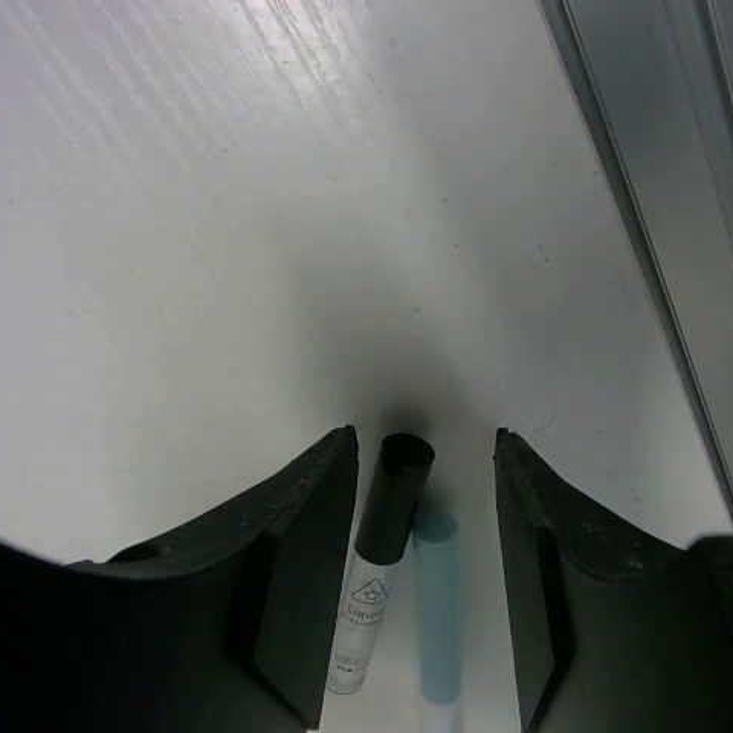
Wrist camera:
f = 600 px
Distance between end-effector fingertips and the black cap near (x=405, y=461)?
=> about 8 mm
